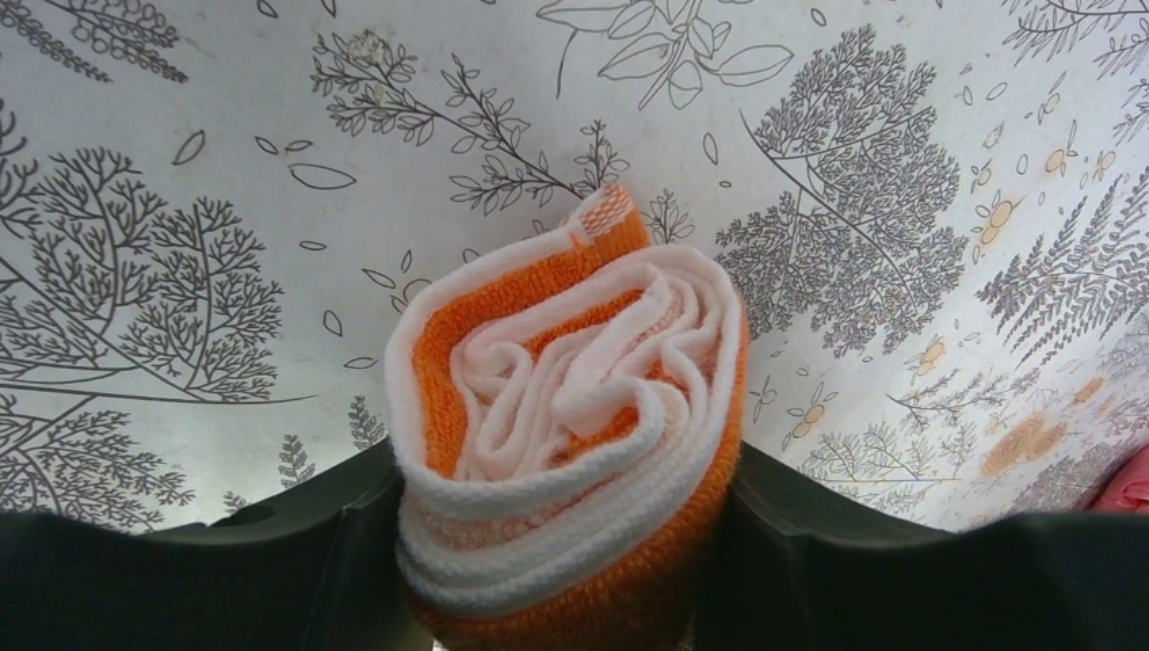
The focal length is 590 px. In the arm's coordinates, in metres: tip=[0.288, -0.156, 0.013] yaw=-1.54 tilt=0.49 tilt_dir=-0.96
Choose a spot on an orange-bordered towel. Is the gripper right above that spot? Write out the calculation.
Orange-bordered towel: pixel (568, 349)
Where the gripper would land: (549, 379)
Offset right in the image ~ -0.009 m, ignoring height (the point only appears right of the landing spot because of the viewpoint)
Offset up in the image ~ 0.037 m
Image right, in the arm's axes = (cos(yaw), sin(yaw)) = (cos(-1.54), sin(-1.54)) = (0.031, -1.000)
Image up, in the arm's axes = (-sin(yaw), cos(yaw)) = (1.000, 0.031)
Move = offset right * image right + offset up * image up = -0.009 * (0.031, -1.000) + 0.037 * (1.000, 0.031) = (0.037, 0.010) m
New position = tip + move = (0.288, -0.156) + (0.037, 0.010) = (0.325, -0.146) m
Length of the move = sqrt(0.037**2 + 0.010**2) = 0.038 m
Lined up (within 0.02 m)? 0.038 >= 0.02, so no
